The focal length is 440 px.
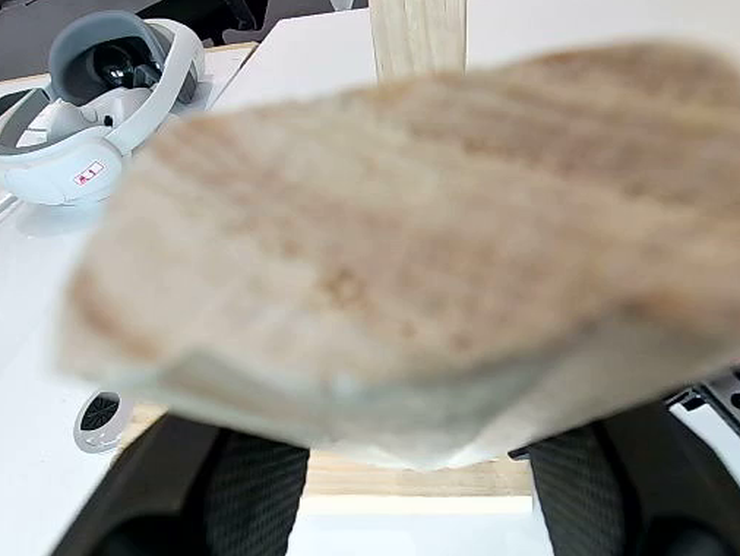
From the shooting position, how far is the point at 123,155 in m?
0.486

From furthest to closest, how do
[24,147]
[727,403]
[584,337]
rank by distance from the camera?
[24,147]
[727,403]
[584,337]

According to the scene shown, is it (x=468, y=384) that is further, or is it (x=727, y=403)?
(x=727, y=403)

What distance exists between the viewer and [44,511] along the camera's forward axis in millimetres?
273

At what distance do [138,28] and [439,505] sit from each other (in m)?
0.574

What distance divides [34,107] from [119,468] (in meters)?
0.593

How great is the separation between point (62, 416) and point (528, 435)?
34.7cm

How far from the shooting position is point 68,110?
1.545 ft

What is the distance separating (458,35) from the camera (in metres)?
0.148

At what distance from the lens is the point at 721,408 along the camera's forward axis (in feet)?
0.511

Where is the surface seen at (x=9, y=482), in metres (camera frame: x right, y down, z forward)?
(-0.224, 0.128, 0.293)

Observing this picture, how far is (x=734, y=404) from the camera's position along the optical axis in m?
0.156

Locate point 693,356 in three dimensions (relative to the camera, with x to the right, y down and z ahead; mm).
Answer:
(39, 9, 49)

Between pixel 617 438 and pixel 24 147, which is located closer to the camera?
pixel 617 438

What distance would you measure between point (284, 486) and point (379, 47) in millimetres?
139

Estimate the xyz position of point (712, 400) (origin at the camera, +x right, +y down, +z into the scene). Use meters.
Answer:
(0.132, 0.047, 0.157)

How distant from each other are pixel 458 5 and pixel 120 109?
1.476ft

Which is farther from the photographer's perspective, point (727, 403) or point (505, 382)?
point (727, 403)

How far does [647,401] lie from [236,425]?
59mm

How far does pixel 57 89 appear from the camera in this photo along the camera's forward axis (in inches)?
21.29

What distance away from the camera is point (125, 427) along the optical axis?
0.965 ft

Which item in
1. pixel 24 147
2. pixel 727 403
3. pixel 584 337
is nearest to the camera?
pixel 584 337

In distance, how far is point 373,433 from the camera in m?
0.060
